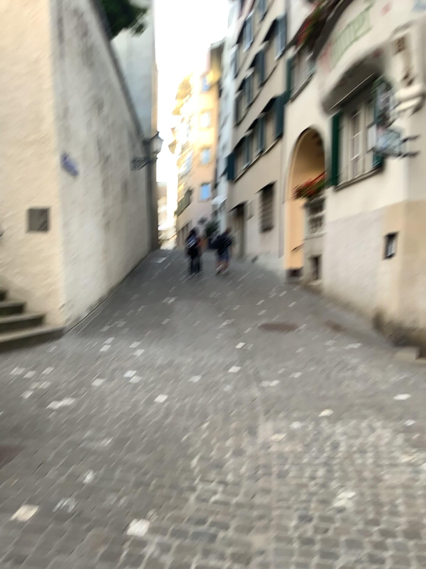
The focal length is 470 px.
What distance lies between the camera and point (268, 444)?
3.37 meters

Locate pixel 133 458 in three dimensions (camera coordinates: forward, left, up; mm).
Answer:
(3031, 508, -1154)

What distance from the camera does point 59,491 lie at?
8.44 feet

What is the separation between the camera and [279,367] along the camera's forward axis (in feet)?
16.2

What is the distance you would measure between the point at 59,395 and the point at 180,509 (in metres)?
2.11

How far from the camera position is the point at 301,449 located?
3.32m

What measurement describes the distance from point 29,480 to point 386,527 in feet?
6.36

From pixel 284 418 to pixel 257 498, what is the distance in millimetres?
1257

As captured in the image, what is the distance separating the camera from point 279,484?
9.17 feet

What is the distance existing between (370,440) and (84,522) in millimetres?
2114

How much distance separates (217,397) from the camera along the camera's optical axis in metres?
4.20

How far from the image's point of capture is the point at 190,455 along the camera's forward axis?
10.3ft

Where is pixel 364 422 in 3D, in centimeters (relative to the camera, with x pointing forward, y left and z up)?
(375, -121, -115)

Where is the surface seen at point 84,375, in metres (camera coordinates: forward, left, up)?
(4.90, 1.33, -1.01)

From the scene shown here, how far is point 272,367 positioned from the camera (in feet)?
16.2

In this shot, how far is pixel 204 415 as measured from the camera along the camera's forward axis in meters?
3.82
